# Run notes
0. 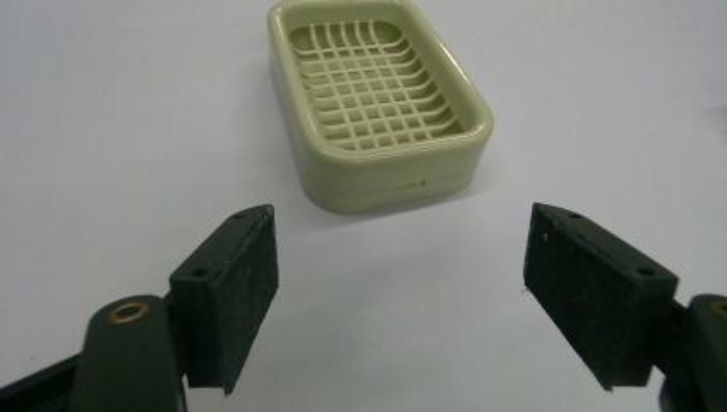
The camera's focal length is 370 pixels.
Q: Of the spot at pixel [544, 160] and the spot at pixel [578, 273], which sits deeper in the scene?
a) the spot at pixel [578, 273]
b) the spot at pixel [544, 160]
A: b
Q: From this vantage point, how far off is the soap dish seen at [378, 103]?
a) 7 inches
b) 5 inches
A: a
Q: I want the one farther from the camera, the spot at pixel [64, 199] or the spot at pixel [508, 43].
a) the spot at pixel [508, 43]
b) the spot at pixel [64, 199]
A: a
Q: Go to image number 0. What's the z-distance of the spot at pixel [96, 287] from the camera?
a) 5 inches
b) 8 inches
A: a
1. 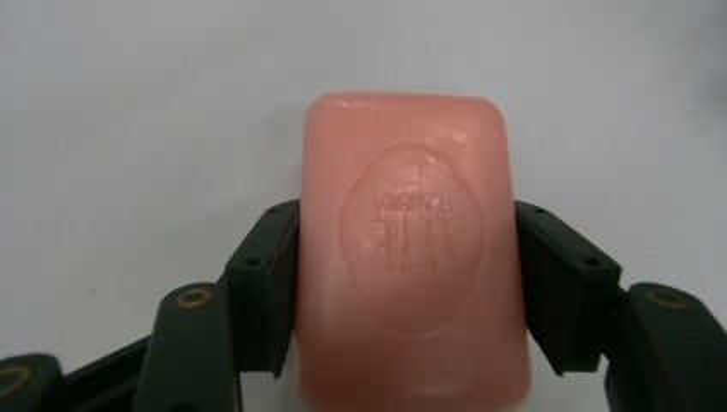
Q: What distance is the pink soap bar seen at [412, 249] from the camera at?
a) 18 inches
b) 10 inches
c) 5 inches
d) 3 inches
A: d
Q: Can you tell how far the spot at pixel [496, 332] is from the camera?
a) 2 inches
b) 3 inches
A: b
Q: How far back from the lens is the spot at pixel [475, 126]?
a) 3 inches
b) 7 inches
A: a
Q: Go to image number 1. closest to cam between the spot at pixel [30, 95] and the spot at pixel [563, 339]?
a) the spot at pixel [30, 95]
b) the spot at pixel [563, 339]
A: b
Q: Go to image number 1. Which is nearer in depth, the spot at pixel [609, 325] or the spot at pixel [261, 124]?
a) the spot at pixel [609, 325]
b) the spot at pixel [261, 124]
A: a
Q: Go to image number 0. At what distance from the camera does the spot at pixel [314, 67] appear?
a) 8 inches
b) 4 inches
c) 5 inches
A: a
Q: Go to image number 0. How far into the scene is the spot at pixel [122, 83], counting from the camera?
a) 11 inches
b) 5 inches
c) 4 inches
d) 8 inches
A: d
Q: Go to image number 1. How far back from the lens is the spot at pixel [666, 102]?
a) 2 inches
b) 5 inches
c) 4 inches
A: b
